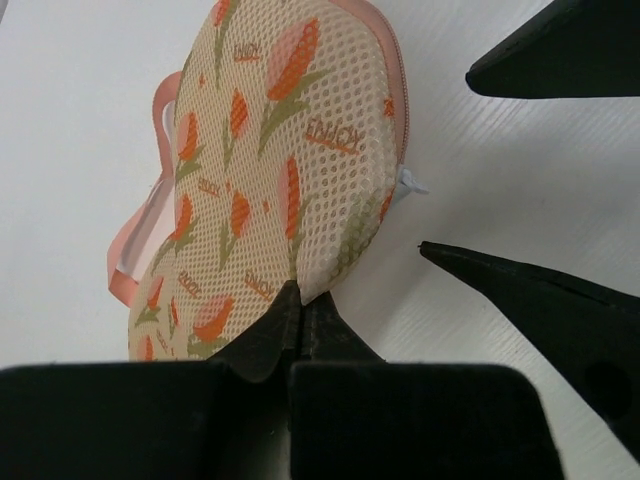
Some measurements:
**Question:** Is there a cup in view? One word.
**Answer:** no

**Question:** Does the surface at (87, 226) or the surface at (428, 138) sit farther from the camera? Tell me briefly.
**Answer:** The surface at (87, 226).

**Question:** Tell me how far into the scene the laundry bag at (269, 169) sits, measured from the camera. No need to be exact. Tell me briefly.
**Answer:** 146 mm or so.

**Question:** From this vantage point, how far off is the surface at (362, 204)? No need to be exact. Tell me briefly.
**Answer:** About 111 mm from the camera.

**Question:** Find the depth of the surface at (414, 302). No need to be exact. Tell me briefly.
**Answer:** 237 mm.

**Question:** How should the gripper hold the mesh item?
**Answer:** pinch the fabric gently but firmly

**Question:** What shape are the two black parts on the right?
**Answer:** long, tapering to points

